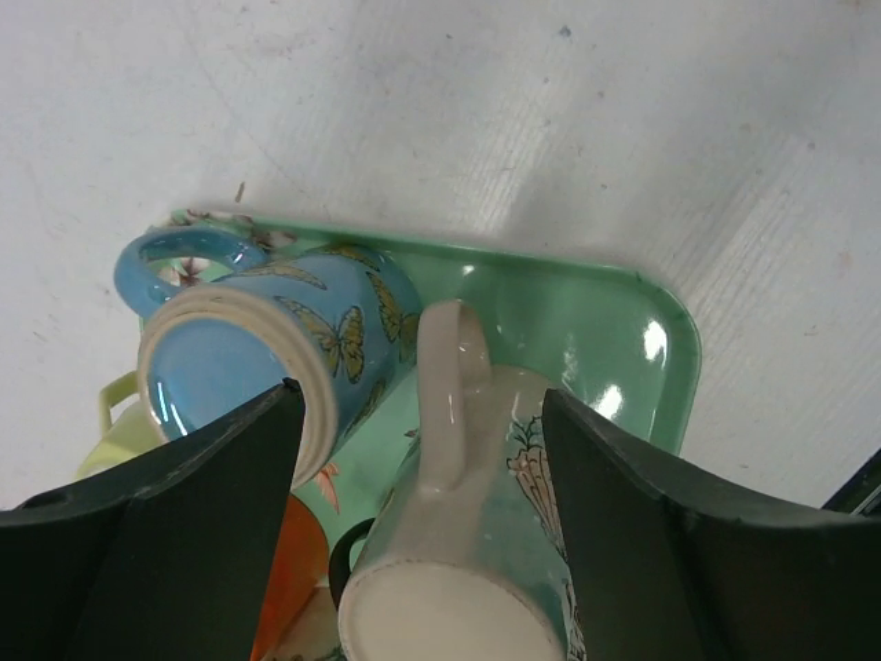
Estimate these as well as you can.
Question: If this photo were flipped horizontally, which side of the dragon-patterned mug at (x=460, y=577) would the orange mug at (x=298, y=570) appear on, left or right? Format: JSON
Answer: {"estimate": "right"}

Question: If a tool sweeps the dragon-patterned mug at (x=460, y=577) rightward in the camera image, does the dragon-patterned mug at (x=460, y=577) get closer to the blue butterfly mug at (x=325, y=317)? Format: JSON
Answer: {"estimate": "no"}

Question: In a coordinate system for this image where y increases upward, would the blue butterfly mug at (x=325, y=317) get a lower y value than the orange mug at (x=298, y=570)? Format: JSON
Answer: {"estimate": "no"}

